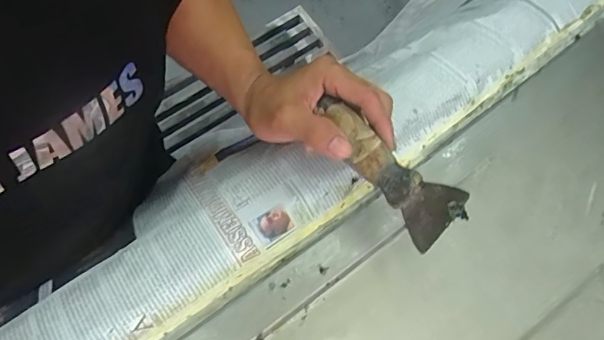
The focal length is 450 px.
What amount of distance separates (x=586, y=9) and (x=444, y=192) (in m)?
0.38

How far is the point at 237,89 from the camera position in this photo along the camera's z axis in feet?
1.29

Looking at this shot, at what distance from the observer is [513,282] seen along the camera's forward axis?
14.74 inches

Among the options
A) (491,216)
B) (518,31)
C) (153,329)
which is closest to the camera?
(153,329)

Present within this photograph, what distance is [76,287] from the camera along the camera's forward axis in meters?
0.36

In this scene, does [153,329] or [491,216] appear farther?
[491,216]

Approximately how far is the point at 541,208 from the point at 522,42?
0.18m

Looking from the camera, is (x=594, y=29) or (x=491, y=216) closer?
(x=491, y=216)

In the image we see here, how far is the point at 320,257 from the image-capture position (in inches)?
14.79

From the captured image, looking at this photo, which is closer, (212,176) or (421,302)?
(421,302)

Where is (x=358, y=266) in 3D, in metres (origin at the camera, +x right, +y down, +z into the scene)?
(0.047, 0.080, 0.375)

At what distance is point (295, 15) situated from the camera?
1458mm

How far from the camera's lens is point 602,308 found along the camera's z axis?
1.216 ft

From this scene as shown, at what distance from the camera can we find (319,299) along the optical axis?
1.199 ft

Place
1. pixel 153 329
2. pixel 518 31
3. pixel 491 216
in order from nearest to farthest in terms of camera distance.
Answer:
pixel 153 329 < pixel 491 216 < pixel 518 31

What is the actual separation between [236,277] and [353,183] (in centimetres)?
13.1

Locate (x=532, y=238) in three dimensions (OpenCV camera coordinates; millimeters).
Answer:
(201, 59, 393)

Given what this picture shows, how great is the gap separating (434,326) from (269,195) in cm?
17.2

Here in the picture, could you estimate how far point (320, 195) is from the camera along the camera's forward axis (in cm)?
39.4

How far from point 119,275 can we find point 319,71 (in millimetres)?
228

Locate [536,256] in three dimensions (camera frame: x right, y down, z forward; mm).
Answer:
(200, 74, 386)

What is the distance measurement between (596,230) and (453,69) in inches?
7.83

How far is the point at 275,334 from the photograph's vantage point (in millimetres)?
355
